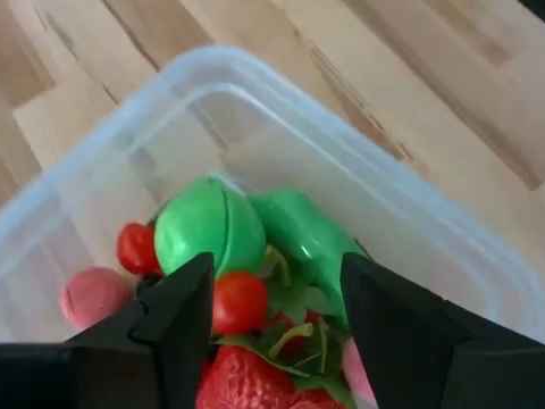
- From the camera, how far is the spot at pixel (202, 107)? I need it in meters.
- 0.216 m
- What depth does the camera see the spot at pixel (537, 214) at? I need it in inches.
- 8.3 in
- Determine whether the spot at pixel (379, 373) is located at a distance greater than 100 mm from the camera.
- no
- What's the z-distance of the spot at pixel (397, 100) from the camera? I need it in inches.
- 8.9 in
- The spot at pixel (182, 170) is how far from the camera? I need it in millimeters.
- 203 mm
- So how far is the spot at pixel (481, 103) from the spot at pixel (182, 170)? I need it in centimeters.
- 18.4 cm
